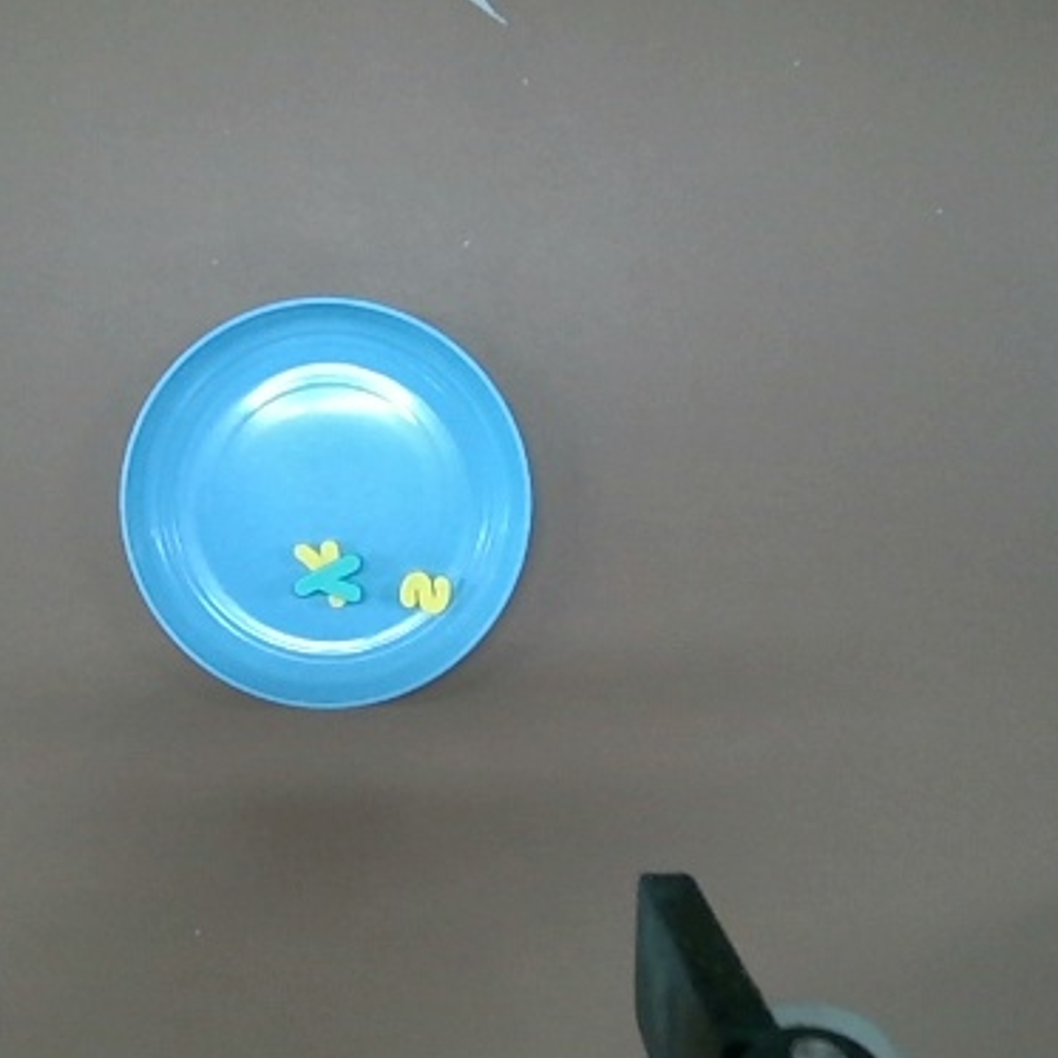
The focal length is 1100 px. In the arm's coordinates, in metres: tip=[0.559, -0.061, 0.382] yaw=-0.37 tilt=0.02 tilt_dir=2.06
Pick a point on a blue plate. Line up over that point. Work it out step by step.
Blue plate: pixel (324, 492)
Going straight down, the gripper lands at: (381, 553)
Offset right in the picture: about -0.027 m
Offset up in the picture: about 0.031 m
Picture right, in the arm's axes = (cos(yaw), sin(yaw)) = (cos(-0.37), sin(-0.37)) = (0.932, -0.362)
Picture up, in the arm's axes = (-sin(yaw), cos(yaw)) = (0.362, 0.932)
Move = offset right * picture right + offset up * picture up = -0.027 * (0.932, -0.362) + 0.031 * (0.362, 0.932) = (-0.014, 0.039) m
New position = tip + move = (0.559, -0.061) + (-0.014, 0.039) = (0.545, -0.022) m
Length of the move = sqrt((-0.014)^2 + 0.039^2) = 0.041 m
Already lined up (within 0.02 m)? 0.041 >= 0.02, so no
